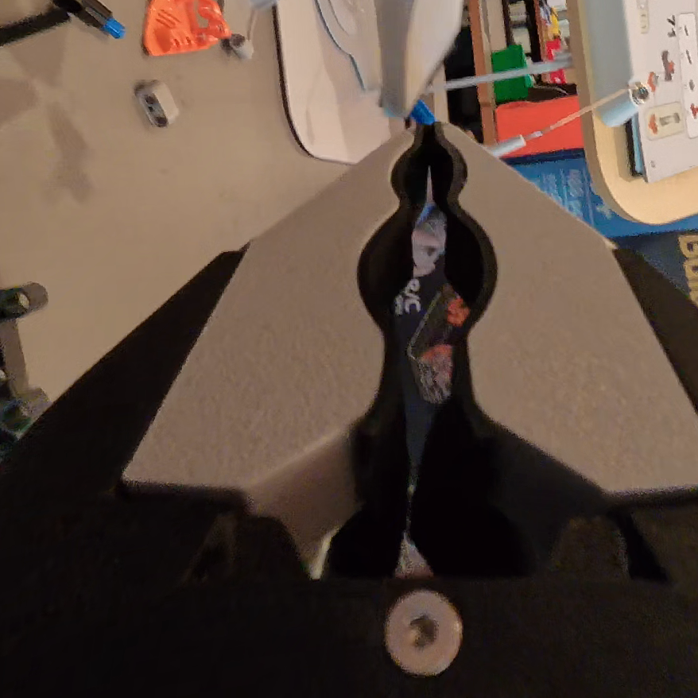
Measured from the camera, is the point at (510, 513) farther than the point at (602, 680)?
Yes.
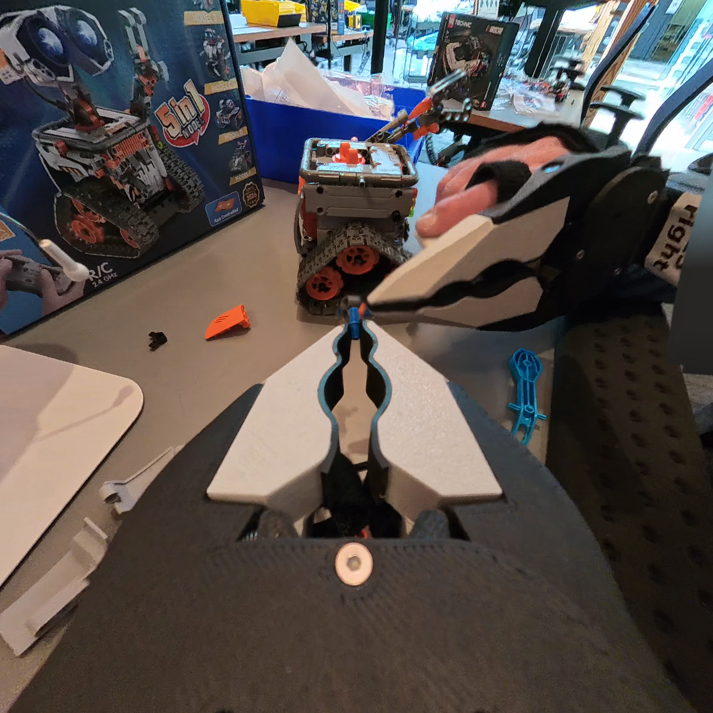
Measured from the camera, is the blue bin at pixel (308, 127) farther than the white tray at pixel (50, 424)?
Yes.
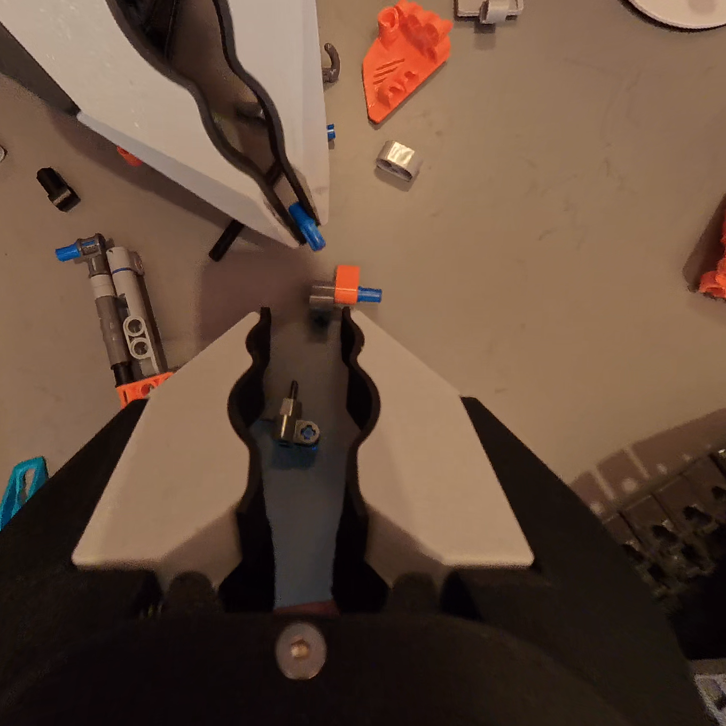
Measured from the camera, is the point at (556, 478) farther than the grey-and-orange connector at pixel (339, 288)?
No.
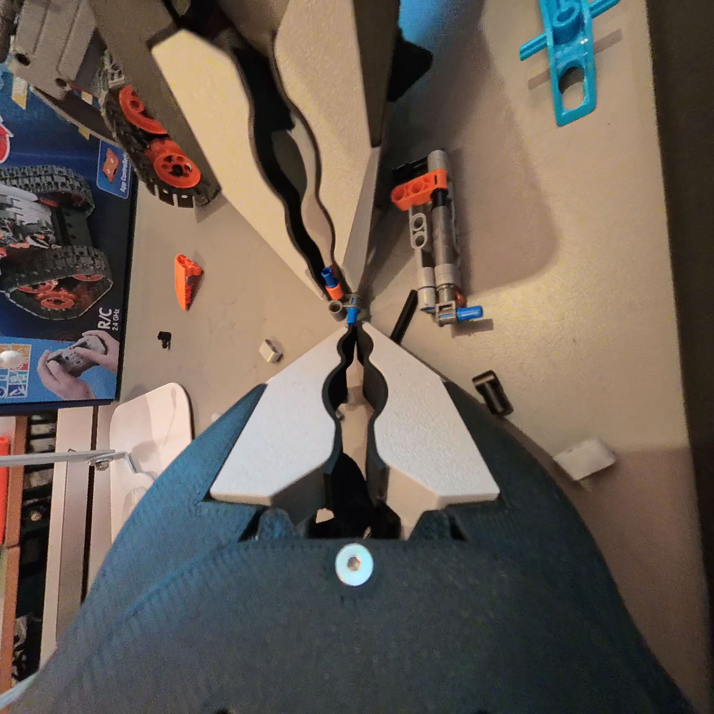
Measured from the camera, is the black axle at pixel (402, 314) farther than the small white connector at pixel (270, 351)?
No.
